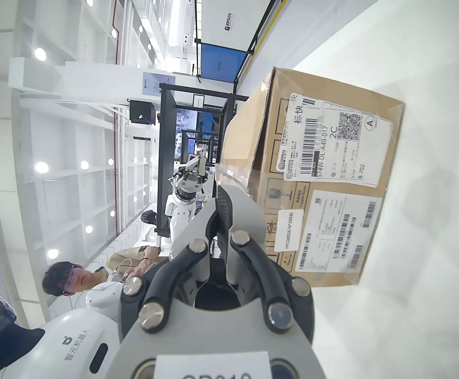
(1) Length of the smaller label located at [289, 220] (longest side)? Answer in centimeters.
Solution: roughly 4.7cm
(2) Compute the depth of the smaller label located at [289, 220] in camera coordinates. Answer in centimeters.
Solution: roughly 18.7cm
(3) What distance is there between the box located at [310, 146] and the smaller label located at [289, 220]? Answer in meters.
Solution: roughly 0.080m
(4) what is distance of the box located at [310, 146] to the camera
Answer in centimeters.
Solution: roughly 17.2cm
